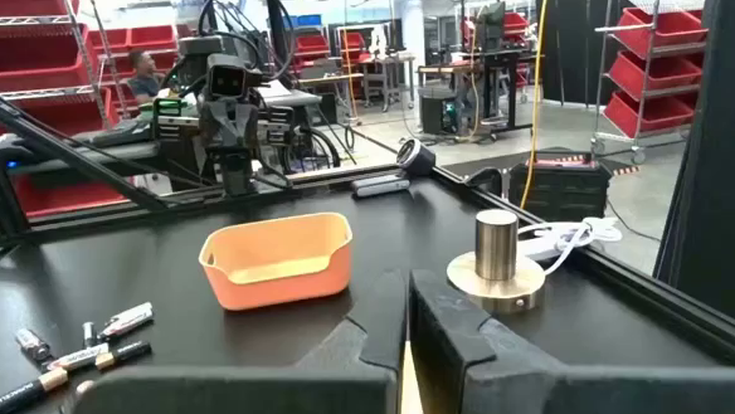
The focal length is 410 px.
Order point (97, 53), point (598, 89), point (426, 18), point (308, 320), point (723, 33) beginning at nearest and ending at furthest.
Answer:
1. point (308, 320)
2. point (723, 33)
3. point (97, 53)
4. point (598, 89)
5. point (426, 18)

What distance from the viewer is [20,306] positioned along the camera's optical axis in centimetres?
42.6

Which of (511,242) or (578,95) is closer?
(511,242)

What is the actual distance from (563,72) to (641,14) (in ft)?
3.06

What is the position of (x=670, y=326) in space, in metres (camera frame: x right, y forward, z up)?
(0.249, 0.335, -0.099)

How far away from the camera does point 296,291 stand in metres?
0.41

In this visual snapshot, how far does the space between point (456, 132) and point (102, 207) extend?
11.540ft

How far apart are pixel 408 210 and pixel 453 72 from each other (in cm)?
349.6

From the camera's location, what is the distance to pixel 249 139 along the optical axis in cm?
56.9

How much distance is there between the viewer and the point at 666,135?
9.634 feet

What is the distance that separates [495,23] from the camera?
357.5cm

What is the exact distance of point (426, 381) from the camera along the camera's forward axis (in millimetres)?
84

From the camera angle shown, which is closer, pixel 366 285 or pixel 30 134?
pixel 366 285

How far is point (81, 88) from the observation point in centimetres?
171.2

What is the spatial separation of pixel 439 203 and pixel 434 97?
11.232ft

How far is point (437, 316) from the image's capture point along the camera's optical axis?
0.08 meters

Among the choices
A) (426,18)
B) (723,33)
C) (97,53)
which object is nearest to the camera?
(723,33)

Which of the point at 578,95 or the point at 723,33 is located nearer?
the point at 723,33

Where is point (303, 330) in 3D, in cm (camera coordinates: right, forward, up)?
(-5.7, 36.1, -11.0)

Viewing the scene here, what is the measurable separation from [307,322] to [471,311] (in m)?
0.32

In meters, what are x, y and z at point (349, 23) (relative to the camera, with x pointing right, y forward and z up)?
(-0.195, 4.344, 1.938)

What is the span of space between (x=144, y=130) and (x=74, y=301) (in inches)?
27.96

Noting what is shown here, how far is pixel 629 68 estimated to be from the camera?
282.7 cm
